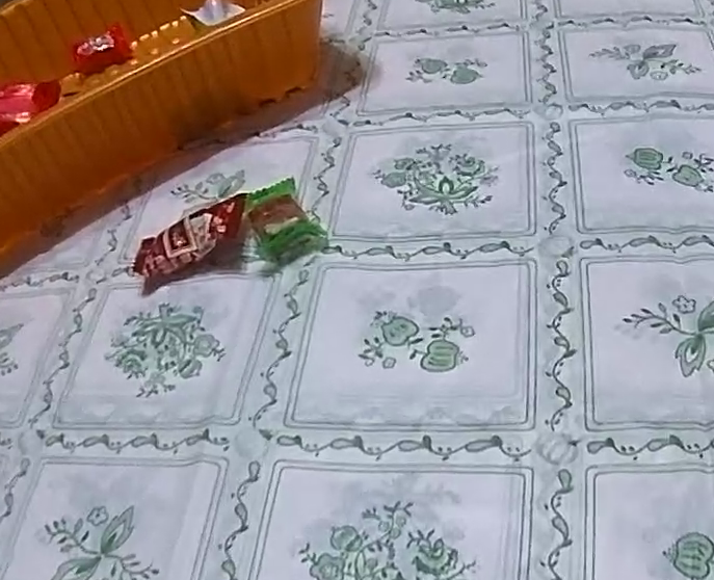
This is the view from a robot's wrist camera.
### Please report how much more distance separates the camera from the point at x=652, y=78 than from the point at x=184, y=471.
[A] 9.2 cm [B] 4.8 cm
[A]

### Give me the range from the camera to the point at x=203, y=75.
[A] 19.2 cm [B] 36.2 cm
[B]

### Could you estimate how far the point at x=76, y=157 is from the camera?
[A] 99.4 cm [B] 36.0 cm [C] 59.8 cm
[B]

